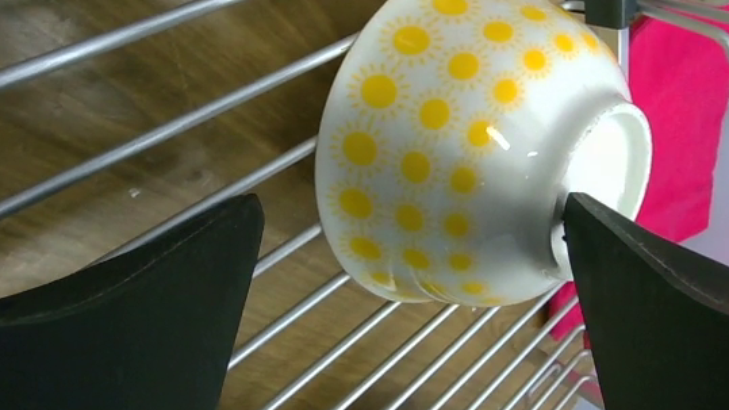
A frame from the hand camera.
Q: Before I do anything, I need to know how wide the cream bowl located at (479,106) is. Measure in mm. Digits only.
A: 98
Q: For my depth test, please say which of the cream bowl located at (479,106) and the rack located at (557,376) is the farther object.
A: rack
